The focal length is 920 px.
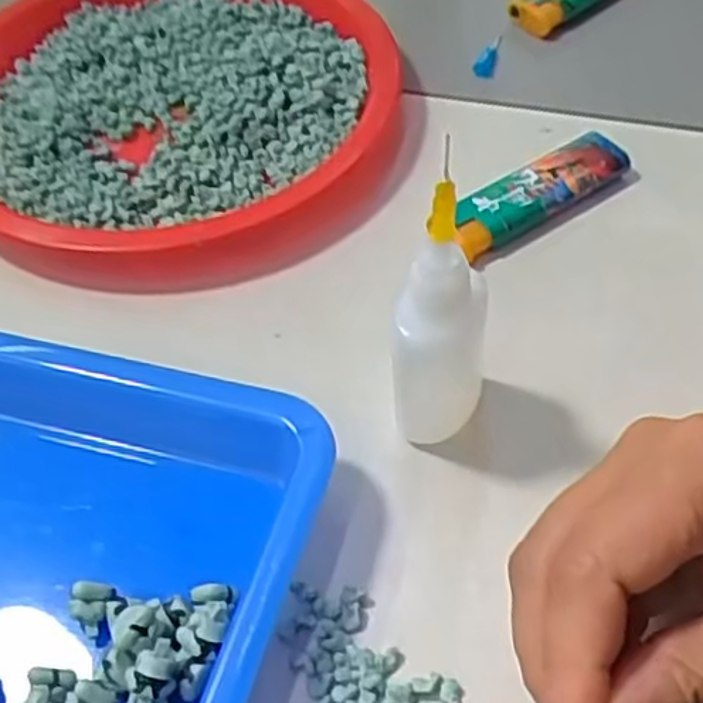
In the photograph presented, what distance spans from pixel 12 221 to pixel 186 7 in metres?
0.14

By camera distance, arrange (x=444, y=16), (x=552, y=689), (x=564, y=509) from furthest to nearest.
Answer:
(x=444, y=16) → (x=564, y=509) → (x=552, y=689)

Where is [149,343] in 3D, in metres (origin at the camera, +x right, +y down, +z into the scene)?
(-0.069, -0.002, 0.319)

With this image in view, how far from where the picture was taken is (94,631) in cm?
24.3

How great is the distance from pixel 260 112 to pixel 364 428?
0.15m

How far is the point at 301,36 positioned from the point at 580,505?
267mm

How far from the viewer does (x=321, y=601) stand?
24.8cm

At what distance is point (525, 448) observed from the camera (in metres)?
0.28

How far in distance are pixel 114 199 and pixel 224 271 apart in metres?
0.06

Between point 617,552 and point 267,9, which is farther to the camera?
point 267,9

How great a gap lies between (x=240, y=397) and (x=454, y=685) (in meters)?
0.10

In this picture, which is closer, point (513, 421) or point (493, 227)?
point (513, 421)

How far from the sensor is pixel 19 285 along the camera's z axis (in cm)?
33.4

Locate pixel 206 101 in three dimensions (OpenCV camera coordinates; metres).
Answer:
(-0.057, -0.098, 0.372)

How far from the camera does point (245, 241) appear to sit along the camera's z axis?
0.32 metres

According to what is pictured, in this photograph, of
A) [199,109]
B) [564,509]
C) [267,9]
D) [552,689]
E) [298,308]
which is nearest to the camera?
[552,689]

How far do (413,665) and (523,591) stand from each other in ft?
0.18

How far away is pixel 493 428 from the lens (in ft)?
0.93

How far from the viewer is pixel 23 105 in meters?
0.38

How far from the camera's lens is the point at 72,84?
0.39 metres

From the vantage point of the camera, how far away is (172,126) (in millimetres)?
374

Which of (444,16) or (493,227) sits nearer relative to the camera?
(493,227)

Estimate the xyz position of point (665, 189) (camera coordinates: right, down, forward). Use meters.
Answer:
(0.119, -0.062, 0.351)
